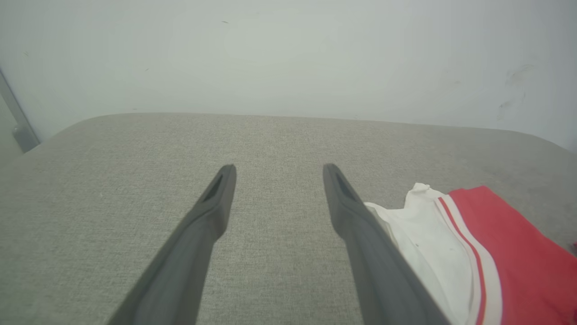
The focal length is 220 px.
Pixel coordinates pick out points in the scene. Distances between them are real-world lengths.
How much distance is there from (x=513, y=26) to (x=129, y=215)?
0.910 m

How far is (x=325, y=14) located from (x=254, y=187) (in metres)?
0.461

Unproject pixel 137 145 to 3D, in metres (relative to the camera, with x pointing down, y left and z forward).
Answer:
(-0.015, 0.222, 0.325)

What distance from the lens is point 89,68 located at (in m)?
0.542

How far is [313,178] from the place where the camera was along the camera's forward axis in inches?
11.07

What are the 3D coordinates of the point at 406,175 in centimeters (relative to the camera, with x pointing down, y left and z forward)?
(2.8, -16.3, 29.8)

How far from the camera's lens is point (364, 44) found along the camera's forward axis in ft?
1.797

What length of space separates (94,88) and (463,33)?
97.2cm

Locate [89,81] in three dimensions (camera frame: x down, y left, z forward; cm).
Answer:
(-19.3, 51.5, 56.0)

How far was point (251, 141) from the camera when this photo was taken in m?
0.350

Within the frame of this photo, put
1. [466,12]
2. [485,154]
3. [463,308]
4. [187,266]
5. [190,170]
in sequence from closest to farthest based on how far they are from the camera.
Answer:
[187,266] < [463,308] < [190,170] < [485,154] < [466,12]

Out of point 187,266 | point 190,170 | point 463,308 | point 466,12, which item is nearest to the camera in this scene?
point 187,266

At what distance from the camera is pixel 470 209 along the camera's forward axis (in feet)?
0.714

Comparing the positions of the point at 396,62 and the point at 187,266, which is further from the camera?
the point at 396,62

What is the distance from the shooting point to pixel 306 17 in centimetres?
51.1

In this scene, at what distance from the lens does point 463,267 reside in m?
0.175

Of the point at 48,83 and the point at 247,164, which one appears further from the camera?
the point at 48,83

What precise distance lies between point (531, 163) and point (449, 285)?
36.6 cm

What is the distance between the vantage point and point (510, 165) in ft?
1.136

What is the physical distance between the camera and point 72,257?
0.178m

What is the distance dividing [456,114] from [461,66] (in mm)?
147

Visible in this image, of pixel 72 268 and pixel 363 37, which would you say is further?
pixel 363 37

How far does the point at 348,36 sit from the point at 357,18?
42 millimetres
